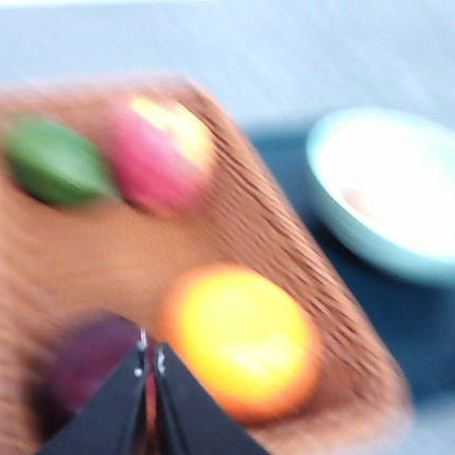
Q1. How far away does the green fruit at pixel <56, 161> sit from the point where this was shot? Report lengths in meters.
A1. 0.342 m

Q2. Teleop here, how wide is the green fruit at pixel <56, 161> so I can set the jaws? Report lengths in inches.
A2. 2.2 in

